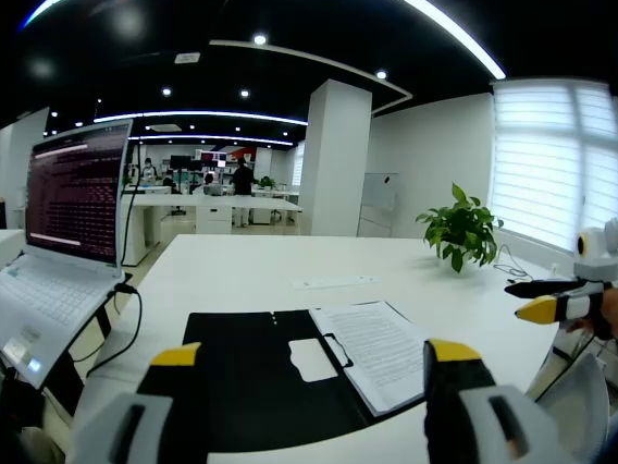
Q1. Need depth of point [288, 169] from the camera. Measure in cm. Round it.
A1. About 539 cm from the camera.

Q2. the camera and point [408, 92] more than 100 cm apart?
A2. yes

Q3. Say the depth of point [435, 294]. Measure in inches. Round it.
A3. Its depth is about 22 in.

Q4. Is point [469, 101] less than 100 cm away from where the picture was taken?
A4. no

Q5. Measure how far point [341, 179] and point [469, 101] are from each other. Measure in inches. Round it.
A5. ~79 in

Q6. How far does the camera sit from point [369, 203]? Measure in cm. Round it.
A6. It's about 351 cm away.

